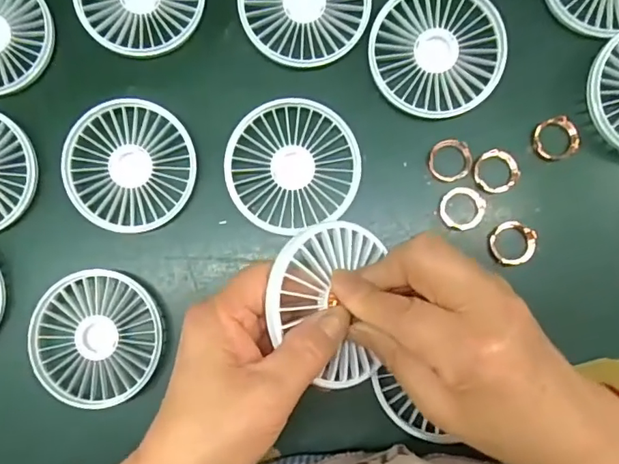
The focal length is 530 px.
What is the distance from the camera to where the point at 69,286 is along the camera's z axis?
1.164ft

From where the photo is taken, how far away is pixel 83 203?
1.175 feet

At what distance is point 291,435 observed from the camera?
0.377m

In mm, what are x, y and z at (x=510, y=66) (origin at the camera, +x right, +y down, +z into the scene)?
(132, -109, 357)

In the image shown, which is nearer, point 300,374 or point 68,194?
point 300,374

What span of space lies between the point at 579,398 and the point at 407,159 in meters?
0.177

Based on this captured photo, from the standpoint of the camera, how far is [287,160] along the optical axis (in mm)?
352

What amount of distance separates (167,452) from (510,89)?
0.300 metres

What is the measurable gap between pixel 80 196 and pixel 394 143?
217 mm

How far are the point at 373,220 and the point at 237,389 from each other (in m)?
0.164

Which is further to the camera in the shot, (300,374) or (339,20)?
(339,20)

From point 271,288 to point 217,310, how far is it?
3.0 centimetres

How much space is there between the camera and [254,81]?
369 mm

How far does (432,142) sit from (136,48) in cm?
21.2

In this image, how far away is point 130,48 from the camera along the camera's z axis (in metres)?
0.362

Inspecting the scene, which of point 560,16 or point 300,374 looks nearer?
point 300,374

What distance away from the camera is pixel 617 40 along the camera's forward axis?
34.2cm

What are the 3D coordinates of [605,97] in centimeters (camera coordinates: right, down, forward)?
(19.1, -8.7, 35.4)

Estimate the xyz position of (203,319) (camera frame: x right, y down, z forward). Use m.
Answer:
(-0.051, 0.042, 0.254)

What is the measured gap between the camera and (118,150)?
0.355 metres

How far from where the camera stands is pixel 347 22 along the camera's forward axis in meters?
0.360
